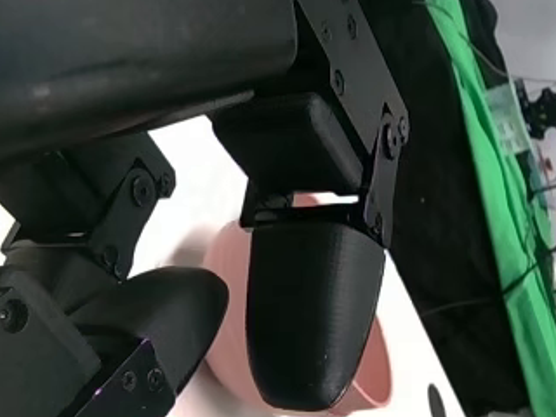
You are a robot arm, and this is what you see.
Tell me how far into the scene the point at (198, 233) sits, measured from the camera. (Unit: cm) 38.6 centimetres
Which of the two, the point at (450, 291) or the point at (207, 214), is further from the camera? the point at (450, 291)
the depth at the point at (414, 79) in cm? 97.6 centimetres
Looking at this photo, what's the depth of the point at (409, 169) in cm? 102.1 centimetres
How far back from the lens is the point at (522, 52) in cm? 222.4 centimetres
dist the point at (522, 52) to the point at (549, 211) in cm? 70.7 centimetres
